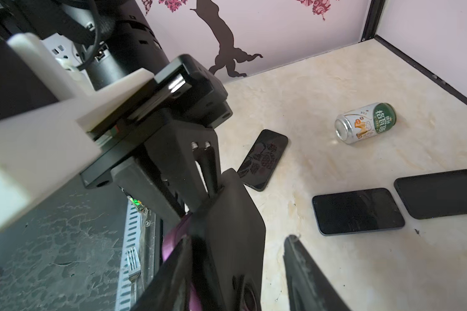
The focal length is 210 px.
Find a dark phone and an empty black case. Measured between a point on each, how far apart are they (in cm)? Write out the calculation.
Dark phone: at (357, 210), depth ≈ 39.2 cm
Empty black case: at (448, 192), depth ≈ 38.8 cm
Gap across the image ≈ 17.0 cm
Depth gap = 39.2 − 38.8 = 0.4 cm
Distance = √(gap across the image² + depth gap²) = √(17.0² + 0.4²) = 17.0 cm
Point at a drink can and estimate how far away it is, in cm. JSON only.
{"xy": [365, 123], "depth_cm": 44.9}
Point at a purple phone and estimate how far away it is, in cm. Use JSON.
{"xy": [174, 234], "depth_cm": 10.2}
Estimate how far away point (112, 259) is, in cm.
41.8
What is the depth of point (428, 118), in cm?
49.7
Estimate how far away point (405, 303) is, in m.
0.309
